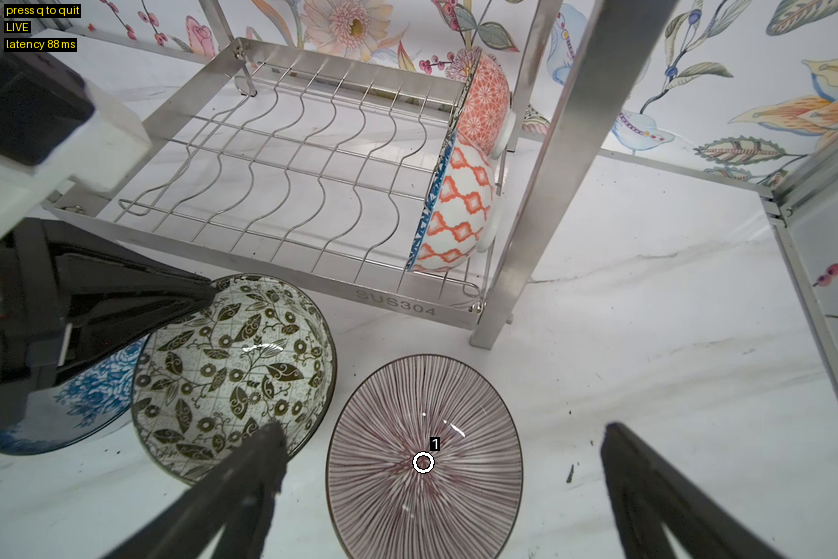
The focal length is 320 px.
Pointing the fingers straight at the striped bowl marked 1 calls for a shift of 10 mm left and 136 mm down.
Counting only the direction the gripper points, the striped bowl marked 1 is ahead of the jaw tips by 80 mm.
